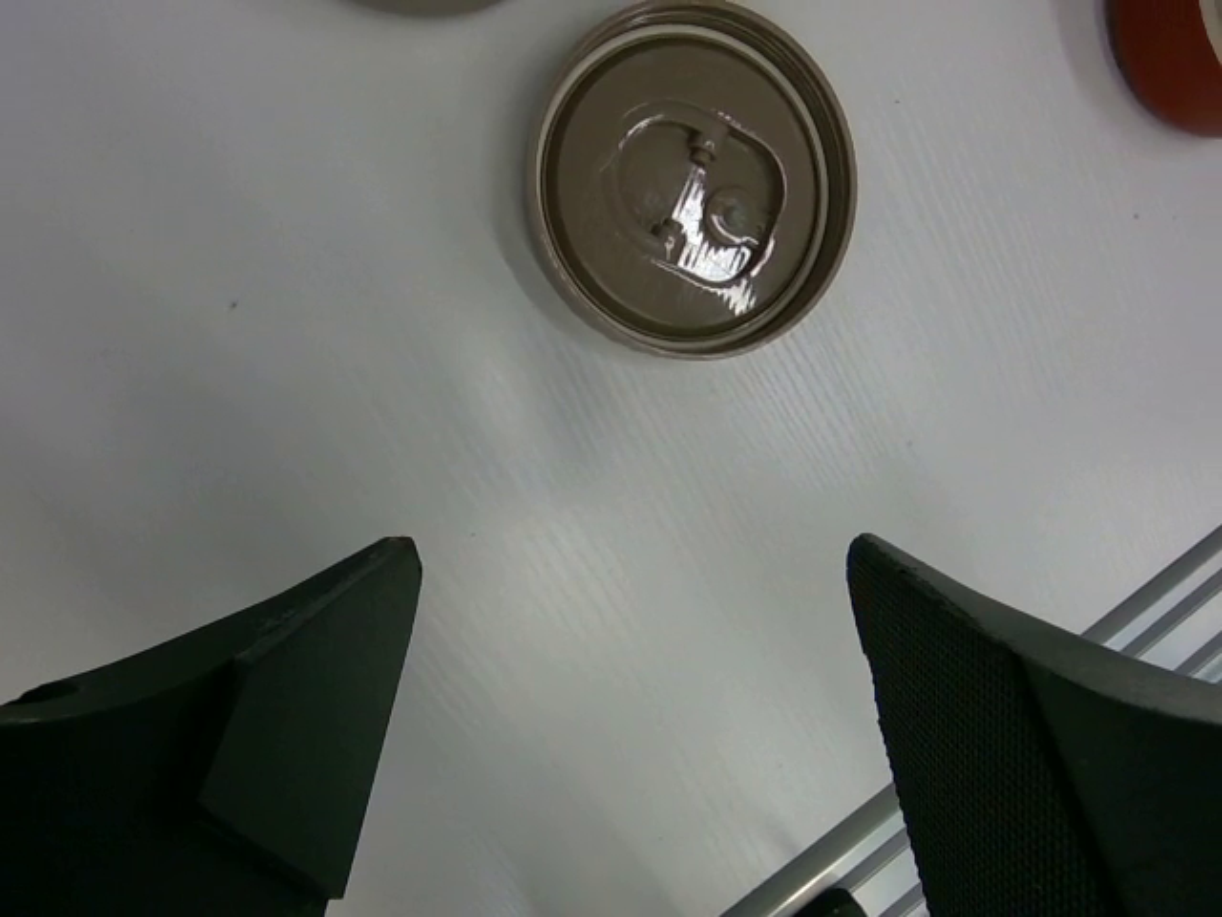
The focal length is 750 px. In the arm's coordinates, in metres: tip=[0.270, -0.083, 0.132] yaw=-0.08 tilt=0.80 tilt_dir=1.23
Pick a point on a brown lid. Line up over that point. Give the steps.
Brown lid: at (692, 176)
Spot straight below the gripper: (545, 482)
Gap right in the image ~ 0.053 m
Gap up in the image ~ 0.106 m
Image right, in the arm's axes = (cos(yaw), sin(yaw)) = (cos(-0.08), sin(-0.08)) = (0.997, -0.080)
Image up, in the arm's axes = (-sin(yaw), cos(yaw)) = (0.080, 0.997)
Move = gap right * image right + gap up * image up = 0.053 * (0.997, -0.080) + 0.106 * (0.080, 0.997) = (0.061, 0.101) m
Target = tip + move = (0.270, -0.083) + (0.061, 0.101) = (0.331, 0.018) m
Distance to move = sqrt(0.061**2 + 0.101**2) = 0.118 m
Lined up before moving (within 0.02 m)? 0.118 >= 0.02, so no
